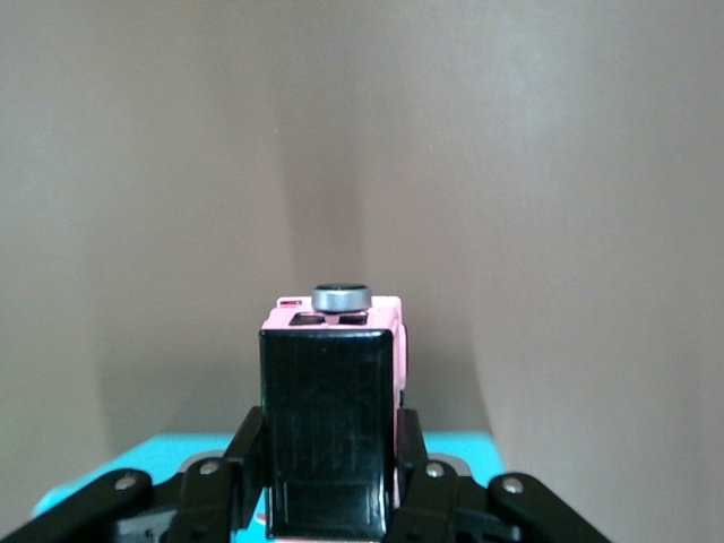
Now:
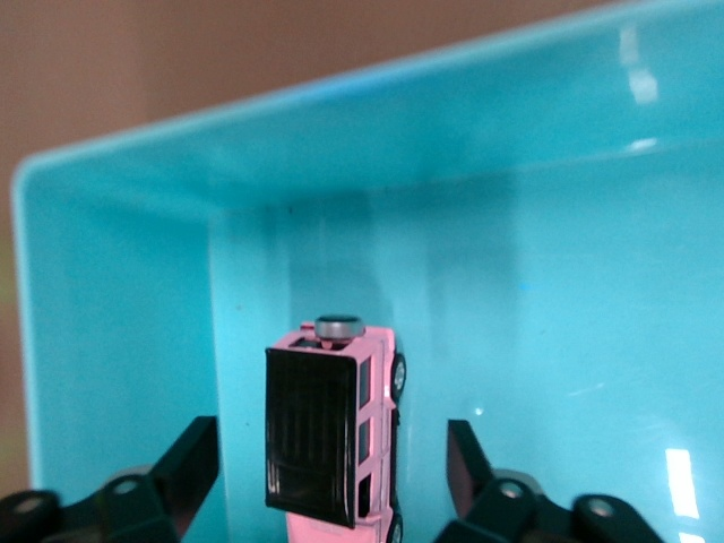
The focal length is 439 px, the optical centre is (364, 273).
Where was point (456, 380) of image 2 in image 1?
hidden
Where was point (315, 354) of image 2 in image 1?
moved
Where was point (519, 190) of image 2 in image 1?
hidden
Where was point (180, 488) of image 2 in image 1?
on the gripper
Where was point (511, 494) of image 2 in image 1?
on the gripper
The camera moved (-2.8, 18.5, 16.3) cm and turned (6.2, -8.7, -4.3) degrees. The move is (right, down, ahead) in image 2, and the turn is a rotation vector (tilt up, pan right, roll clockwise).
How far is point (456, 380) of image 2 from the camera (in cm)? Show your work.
Match in image 1: hidden, so can't triangulate
Depth by eye ≈ 20.7 cm
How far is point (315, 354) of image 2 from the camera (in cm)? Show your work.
Match in image 1: it moved, so can't triangulate
Depth by eye ≈ 17.5 cm
